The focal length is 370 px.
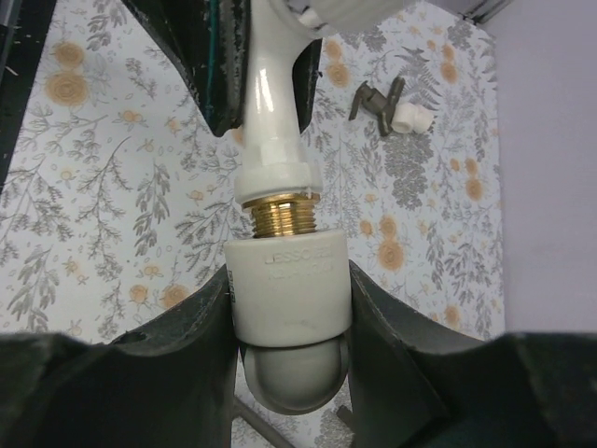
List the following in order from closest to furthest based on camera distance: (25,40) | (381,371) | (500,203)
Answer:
(381,371)
(25,40)
(500,203)

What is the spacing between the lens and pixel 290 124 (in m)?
0.11

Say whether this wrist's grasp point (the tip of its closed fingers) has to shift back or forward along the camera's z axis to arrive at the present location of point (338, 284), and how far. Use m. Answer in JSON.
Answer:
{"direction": "back", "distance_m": 0.042}

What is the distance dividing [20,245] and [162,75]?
0.793 feet

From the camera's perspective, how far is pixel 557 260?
21.64 inches

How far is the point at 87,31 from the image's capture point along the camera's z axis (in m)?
0.41

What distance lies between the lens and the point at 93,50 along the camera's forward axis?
408 millimetres

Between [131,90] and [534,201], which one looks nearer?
[131,90]

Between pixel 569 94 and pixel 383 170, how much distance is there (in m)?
0.33

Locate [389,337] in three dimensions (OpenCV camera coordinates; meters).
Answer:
(0.019, 0.023, 0.076)

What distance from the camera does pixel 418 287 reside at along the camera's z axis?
539 mm

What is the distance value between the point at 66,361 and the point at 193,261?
38.9cm

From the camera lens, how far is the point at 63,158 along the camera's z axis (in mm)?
378

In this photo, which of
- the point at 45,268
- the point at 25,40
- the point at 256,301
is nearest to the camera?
the point at 256,301

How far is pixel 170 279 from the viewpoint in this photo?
40.2cm

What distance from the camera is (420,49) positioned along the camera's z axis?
2.058 feet

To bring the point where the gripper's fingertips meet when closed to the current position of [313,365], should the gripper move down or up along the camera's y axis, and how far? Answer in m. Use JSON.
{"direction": "down", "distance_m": 0.023}

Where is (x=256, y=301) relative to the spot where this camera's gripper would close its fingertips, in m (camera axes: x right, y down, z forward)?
(-0.009, 0.004, -0.046)

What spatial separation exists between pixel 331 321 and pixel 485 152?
0.66 meters

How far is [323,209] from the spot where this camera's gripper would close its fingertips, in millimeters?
350

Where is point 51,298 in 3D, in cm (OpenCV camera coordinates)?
(-24.0, 7.1, 35.4)

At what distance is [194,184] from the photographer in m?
0.43

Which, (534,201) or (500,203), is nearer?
(534,201)

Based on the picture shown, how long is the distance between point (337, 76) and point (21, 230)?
0.44m

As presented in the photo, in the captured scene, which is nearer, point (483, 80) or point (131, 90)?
point (131, 90)

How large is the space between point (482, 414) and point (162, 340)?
2.26 inches

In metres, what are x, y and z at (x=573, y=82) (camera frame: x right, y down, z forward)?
(0.434, -0.224, 0.568)
